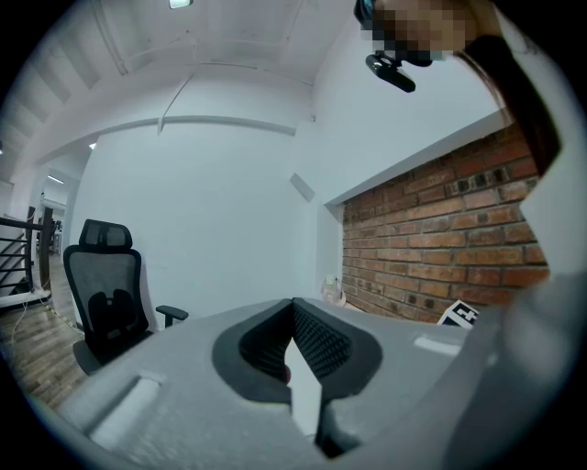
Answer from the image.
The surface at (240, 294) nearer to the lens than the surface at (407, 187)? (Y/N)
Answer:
N.
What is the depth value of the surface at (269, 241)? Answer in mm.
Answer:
945 millimeters.
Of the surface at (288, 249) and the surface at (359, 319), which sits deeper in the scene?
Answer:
The surface at (288, 249).
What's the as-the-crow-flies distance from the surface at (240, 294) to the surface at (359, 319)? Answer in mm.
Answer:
943 millimeters.
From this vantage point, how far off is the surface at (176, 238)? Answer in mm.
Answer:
771 millimeters.
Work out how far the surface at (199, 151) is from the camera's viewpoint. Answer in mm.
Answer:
848 millimeters.
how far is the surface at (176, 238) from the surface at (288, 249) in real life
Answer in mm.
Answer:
782 millimeters.
